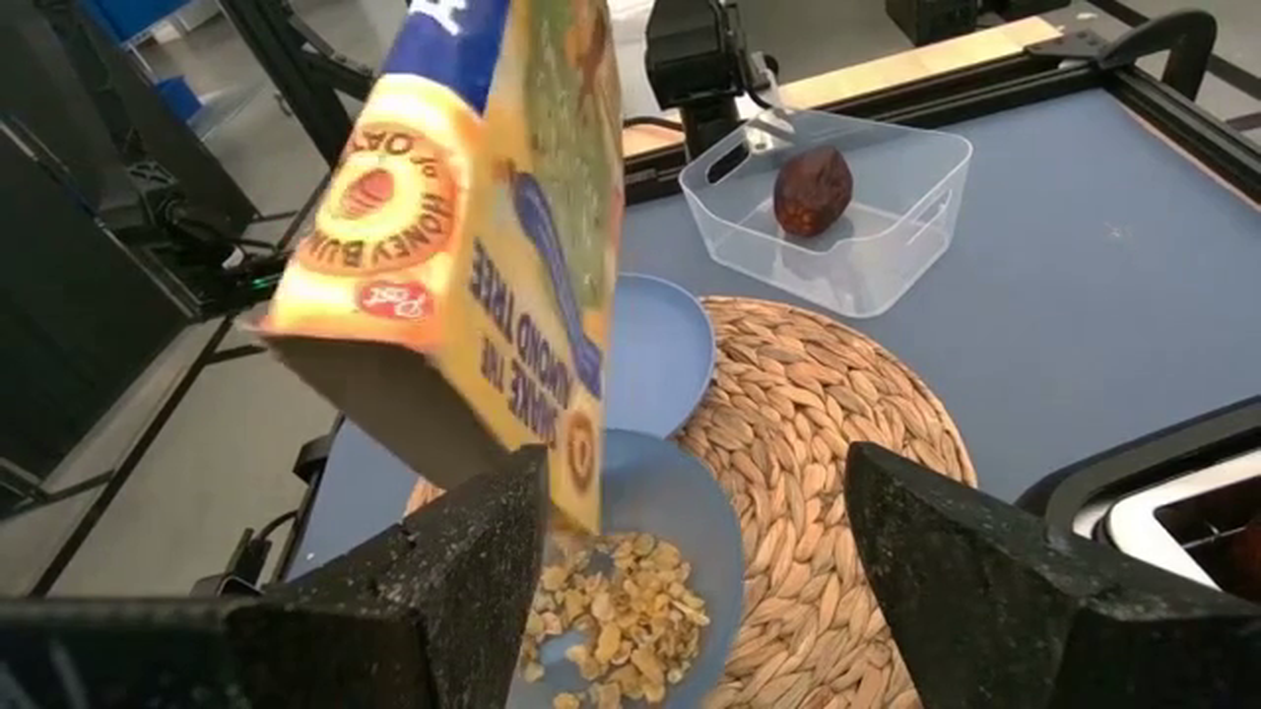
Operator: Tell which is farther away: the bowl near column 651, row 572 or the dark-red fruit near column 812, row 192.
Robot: the dark-red fruit
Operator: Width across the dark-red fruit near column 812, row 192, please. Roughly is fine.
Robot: approx. 0.07 m
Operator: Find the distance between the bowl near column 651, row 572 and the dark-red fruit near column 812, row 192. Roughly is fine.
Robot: approx. 0.33 m
